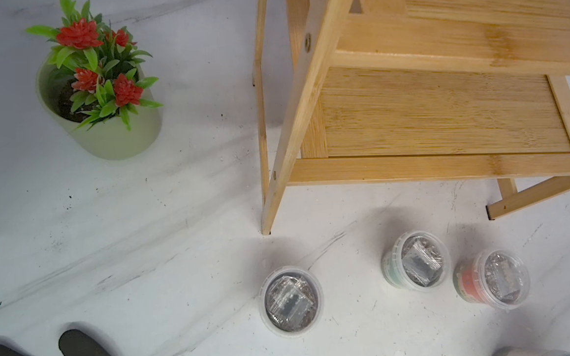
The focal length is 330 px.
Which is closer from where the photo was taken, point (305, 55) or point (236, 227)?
point (305, 55)

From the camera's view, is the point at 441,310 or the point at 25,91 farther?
the point at 25,91

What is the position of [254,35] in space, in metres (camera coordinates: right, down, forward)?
(-0.046, -0.207, 0.535)

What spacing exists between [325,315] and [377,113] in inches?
9.44

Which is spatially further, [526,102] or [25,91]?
[25,91]

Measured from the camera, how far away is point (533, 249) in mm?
468

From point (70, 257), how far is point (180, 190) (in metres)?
0.140

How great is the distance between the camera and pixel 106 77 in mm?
352

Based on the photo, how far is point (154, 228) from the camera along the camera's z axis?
41.5 cm

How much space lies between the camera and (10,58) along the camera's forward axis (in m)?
0.471

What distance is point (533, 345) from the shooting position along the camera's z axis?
419 millimetres

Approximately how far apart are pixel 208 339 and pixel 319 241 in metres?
0.172

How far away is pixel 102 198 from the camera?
0.421 meters

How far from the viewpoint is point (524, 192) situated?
41.5cm

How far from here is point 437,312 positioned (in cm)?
41.9

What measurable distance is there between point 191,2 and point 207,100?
164mm

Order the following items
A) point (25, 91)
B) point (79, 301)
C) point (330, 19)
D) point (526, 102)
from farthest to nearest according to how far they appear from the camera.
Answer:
point (25, 91) > point (79, 301) > point (526, 102) > point (330, 19)

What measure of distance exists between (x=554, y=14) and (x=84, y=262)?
46.6 cm

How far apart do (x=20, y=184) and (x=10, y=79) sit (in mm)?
139

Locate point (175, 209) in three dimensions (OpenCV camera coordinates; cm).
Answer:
(-13.6, 3.8, 42.7)

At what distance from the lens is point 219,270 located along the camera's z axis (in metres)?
0.407

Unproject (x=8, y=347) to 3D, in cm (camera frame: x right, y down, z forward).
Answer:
(-28.2, 16.4, 35.0)

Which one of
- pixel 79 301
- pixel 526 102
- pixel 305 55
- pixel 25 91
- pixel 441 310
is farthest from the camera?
pixel 25 91
